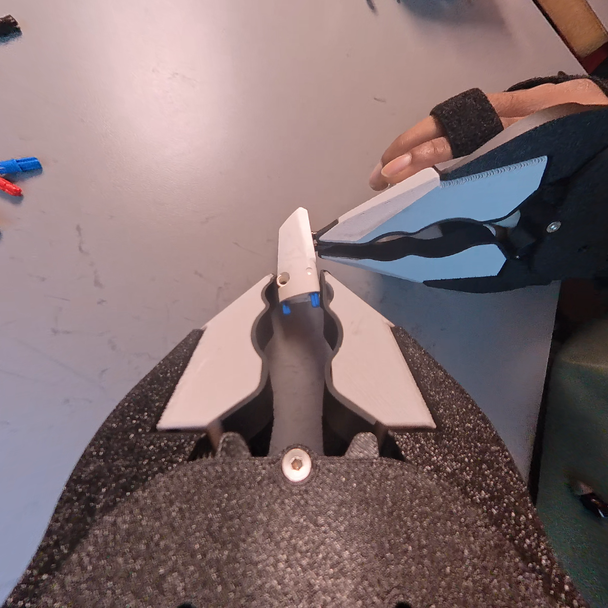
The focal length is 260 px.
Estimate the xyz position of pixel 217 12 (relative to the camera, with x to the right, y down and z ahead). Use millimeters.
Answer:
(-59, -198, 173)

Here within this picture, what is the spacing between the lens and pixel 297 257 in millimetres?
145

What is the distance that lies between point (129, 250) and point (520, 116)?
0.209 metres

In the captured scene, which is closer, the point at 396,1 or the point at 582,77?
the point at 582,77

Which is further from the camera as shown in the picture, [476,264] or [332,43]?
[332,43]

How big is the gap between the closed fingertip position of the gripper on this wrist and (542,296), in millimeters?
266

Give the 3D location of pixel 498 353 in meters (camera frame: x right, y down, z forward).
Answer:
(0.170, 0.043, 0.223)

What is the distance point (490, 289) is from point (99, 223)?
221 millimetres

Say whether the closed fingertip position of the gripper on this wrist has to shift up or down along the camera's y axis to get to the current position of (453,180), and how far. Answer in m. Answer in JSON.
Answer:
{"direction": "up", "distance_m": 0.039}

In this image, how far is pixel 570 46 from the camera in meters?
0.378

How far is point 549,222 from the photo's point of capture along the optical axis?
0.395 ft

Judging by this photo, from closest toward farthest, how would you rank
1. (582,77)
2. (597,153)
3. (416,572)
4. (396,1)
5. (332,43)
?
1. (416,572)
2. (597,153)
3. (582,77)
4. (332,43)
5. (396,1)

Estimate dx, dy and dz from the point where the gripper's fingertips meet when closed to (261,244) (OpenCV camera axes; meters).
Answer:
(-0.027, -0.023, 0.007)

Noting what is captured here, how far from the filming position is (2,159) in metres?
0.119

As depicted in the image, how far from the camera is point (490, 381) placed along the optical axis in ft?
0.702

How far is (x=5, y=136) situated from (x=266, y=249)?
13.3 cm

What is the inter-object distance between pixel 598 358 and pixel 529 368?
45mm

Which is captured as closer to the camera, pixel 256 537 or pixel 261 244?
pixel 256 537

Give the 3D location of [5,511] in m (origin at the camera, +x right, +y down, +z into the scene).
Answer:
(-0.120, 0.083, 0.102)

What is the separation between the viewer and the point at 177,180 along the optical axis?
5.80 inches

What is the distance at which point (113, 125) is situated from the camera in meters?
0.139

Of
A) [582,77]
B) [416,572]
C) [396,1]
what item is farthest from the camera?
[396,1]

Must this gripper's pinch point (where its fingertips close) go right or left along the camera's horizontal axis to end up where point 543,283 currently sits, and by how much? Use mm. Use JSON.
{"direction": "right", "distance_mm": 142}

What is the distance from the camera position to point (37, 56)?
131 mm

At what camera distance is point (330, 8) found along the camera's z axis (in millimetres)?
213

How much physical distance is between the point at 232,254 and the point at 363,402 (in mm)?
116

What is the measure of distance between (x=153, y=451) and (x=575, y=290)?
0.414m
